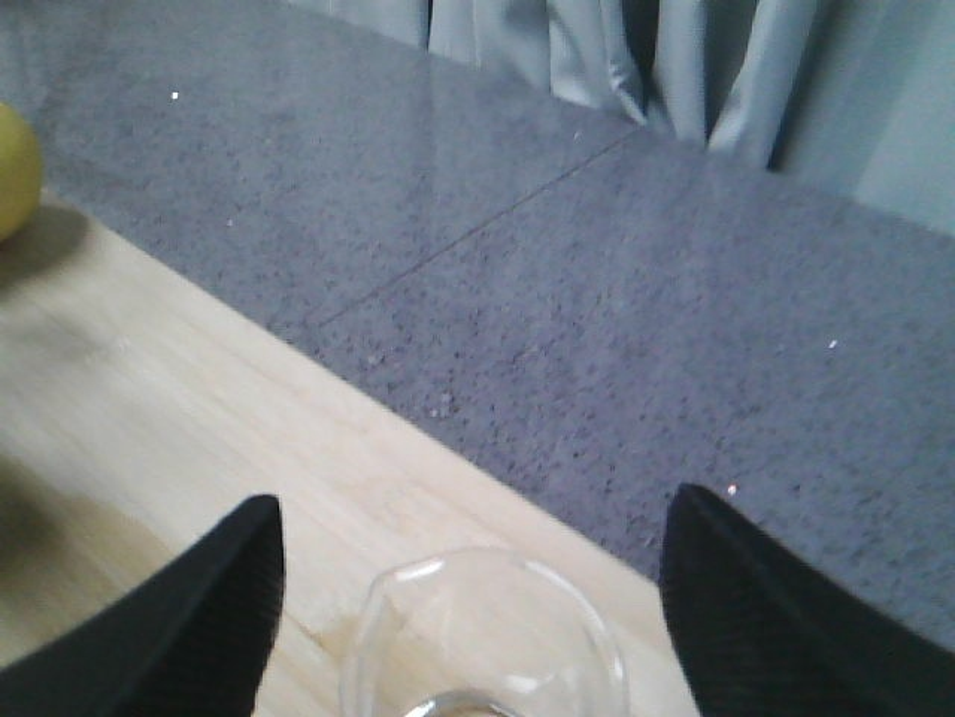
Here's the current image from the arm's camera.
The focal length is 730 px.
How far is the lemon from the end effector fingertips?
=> approximately 10.6 inches
